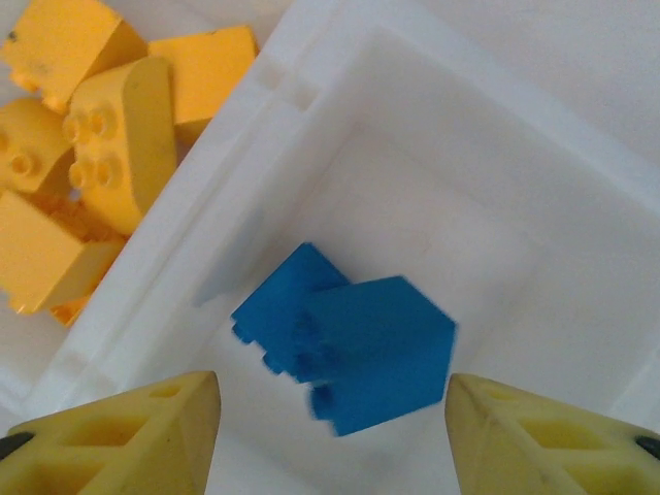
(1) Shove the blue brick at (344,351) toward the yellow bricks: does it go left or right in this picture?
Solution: left
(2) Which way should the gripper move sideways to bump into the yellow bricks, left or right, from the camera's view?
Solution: left
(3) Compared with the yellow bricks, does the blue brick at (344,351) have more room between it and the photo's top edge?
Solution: yes
